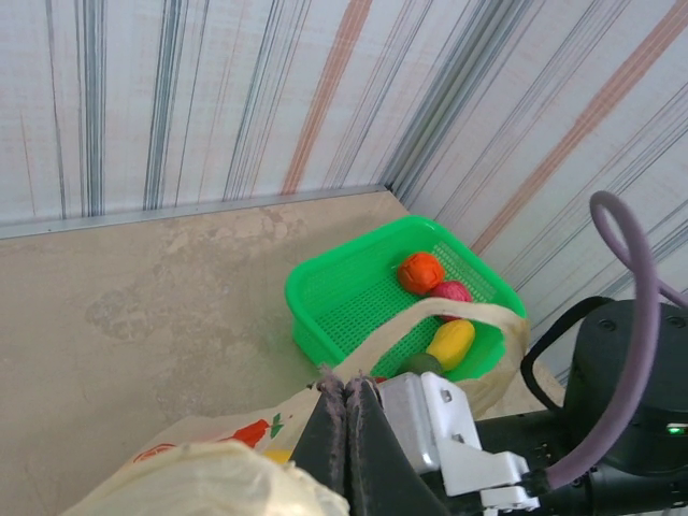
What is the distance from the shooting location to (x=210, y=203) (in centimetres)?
73.1

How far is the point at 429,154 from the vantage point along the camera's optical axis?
0.938 meters

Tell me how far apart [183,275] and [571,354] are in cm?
70.2

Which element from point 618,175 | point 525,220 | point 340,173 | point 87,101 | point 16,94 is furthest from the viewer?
point 340,173

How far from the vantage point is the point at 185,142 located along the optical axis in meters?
0.625

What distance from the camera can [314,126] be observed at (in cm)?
75.1

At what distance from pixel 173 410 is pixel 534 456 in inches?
15.11

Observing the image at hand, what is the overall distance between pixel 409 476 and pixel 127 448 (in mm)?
453

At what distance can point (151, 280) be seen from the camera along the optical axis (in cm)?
56.6

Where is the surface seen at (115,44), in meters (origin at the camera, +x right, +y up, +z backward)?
(-0.258, 0.242, -0.476)

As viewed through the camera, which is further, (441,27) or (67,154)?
(441,27)

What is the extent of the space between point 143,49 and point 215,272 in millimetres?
301

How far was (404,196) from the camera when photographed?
101.0 cm

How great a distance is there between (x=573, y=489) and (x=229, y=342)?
0.429m

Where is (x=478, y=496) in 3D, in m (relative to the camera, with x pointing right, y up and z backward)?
(0.054, -0.093, -0.161)

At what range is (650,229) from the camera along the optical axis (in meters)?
0.657

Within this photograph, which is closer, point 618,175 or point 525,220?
point 618,175

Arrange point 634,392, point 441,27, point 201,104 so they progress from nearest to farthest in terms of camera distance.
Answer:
1. point 634,392
2. point 201,104
3. point 441,27

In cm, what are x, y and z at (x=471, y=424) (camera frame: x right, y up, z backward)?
(6.1, -7.8, -19.3)

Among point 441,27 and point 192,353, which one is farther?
point 441,27

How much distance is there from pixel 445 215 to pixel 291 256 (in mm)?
404

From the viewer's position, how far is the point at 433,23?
72.0 cm

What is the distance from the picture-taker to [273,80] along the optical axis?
0.633 metres
